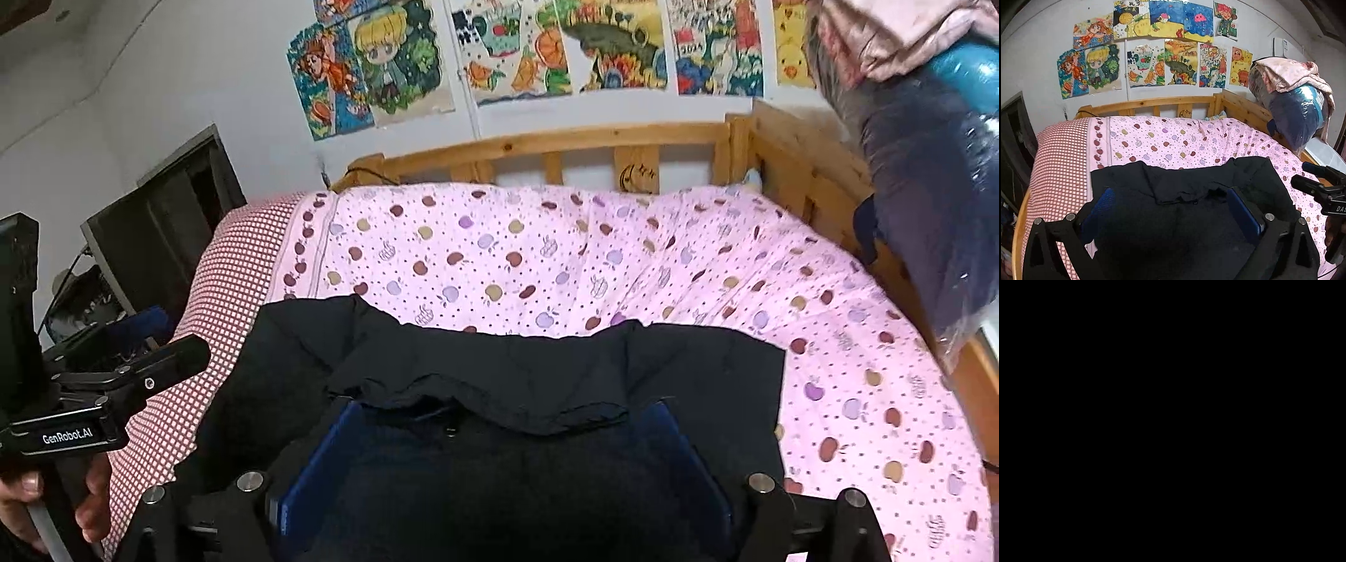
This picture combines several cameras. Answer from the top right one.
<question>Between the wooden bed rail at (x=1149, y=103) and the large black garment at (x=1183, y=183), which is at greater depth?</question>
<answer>wooden bed rail</answer>
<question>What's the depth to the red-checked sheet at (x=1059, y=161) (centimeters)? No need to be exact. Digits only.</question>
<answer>27</answer>
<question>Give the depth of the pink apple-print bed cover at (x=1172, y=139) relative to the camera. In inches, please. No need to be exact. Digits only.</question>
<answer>18</answer>
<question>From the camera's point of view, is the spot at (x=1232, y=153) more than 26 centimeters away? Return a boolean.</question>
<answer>True</answer>
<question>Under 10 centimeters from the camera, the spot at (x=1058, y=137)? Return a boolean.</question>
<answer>False</answer>
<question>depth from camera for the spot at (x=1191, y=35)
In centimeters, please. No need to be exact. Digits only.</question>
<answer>81</answer>
